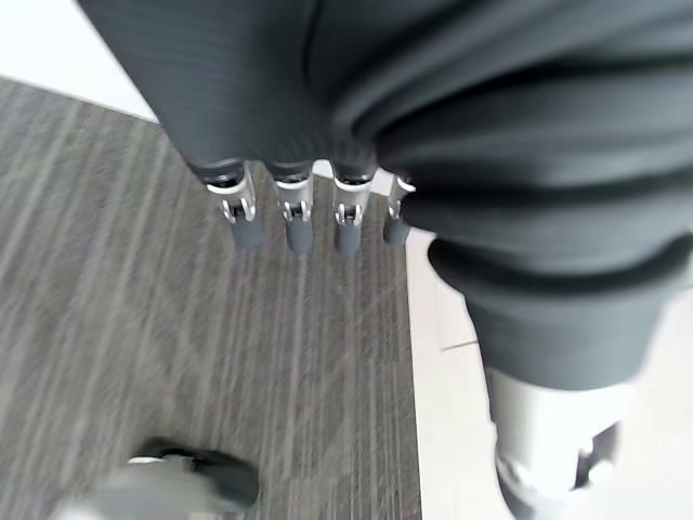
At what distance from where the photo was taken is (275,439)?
1.866 feet

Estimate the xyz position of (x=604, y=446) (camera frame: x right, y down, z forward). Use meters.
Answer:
(0.051, 0.034, 0.069)

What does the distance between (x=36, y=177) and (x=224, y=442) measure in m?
0.498

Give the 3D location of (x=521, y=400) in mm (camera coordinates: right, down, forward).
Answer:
(34, 25, 70)

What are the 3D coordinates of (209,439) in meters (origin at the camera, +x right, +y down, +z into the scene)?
(-0.221, 0.246, 0.518)

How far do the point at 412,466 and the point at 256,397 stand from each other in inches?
13.94

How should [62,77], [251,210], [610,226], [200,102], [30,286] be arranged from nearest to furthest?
[610,226] < [200,102] < [251,210] < [30,286] < [62,77]

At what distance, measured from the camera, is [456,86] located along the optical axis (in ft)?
0.171

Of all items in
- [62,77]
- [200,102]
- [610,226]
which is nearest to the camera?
[610,226]

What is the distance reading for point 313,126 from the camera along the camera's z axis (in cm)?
7.4

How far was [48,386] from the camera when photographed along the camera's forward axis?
450 mm

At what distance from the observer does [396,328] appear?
2.513 feet

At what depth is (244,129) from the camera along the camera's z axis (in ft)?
0.261

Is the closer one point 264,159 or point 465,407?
point 264,159

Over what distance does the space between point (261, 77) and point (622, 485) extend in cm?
53.7

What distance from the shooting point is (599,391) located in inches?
2.46

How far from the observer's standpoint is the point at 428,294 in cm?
78.0

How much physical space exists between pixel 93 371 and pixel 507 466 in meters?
0.571

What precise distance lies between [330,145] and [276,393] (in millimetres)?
577

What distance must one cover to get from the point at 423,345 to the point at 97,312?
0.604 m

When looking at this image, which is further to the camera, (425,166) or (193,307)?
(193,307)

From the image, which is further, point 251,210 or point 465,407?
point 465,407

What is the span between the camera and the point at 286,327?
2.085 ft
